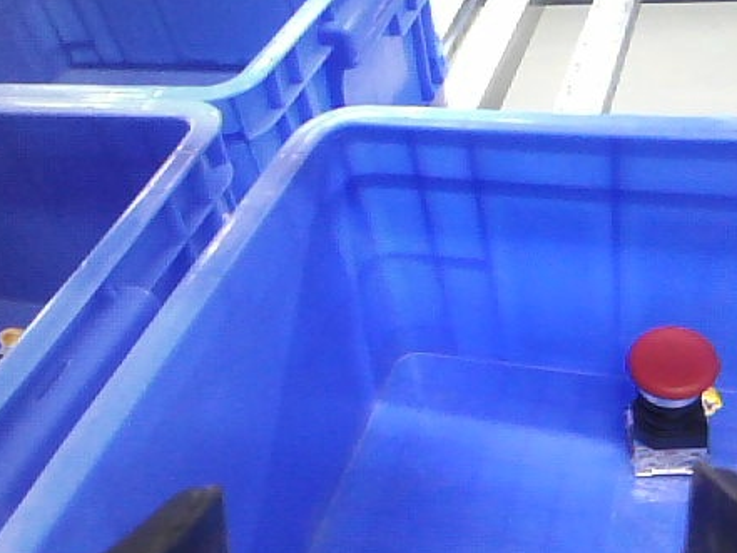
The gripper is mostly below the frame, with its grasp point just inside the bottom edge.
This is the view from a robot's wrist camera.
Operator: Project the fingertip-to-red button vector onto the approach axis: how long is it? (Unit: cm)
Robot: 21.6 centimeters
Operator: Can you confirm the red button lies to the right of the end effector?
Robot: yes
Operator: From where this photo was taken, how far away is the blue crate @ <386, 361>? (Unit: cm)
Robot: 45.3 centimeters
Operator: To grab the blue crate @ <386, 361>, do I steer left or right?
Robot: left
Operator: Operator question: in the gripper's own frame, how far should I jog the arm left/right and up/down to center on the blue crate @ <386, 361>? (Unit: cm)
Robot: left: 3.2 centimeters / down: 11.3 centimeters
